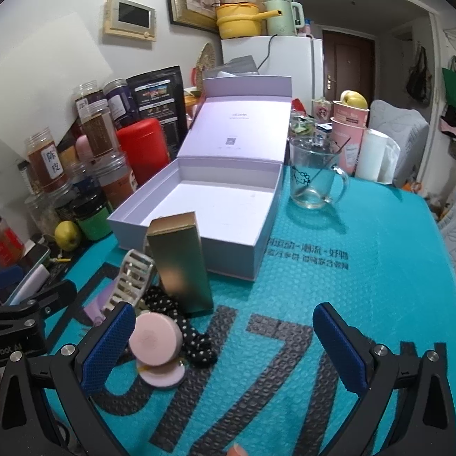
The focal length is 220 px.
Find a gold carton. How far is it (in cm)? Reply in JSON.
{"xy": [175, 242], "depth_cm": 18.2}
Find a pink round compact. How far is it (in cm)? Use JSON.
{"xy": [155, 341], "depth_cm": 16.9}
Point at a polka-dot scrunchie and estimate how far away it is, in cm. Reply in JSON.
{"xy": [196, 346], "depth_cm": 18.0}
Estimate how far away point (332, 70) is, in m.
2.372
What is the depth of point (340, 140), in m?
0.395
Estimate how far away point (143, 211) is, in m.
0.362
